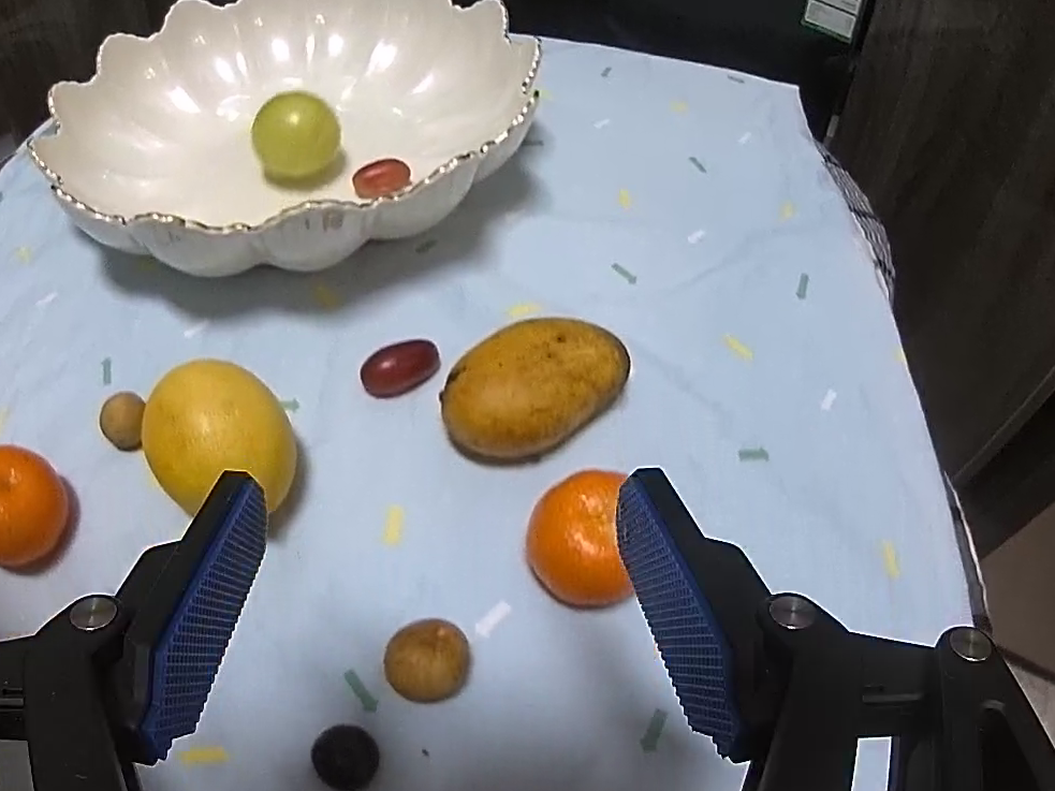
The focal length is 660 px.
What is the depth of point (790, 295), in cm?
29.2
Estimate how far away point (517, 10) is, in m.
0.602
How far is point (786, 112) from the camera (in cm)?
39.3
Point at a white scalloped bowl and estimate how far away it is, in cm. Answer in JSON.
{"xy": [147, 159], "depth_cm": 36.9}
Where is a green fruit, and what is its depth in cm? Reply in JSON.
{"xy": [296, 130], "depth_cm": 34.0}
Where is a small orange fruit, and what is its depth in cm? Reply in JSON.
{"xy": [570, 532], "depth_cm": 19.2}
